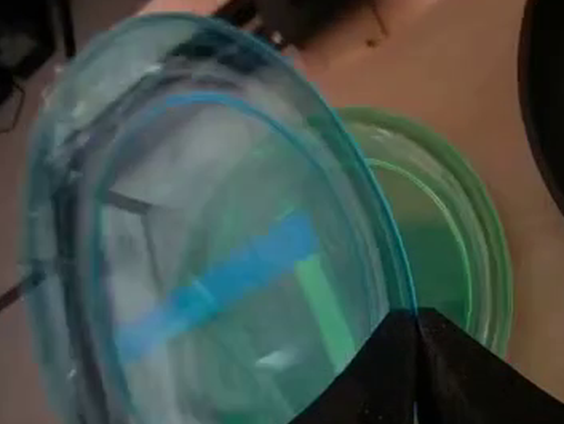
the spot at pixel 42,63 distance from viewpoint ... 2.935 m
the spot at pixel 411,423 camera depth ... 0.060 m
farther item, the spot at pixel 489,220 vs the spot at pixel 512,372 ... the spot at pixel 489,220
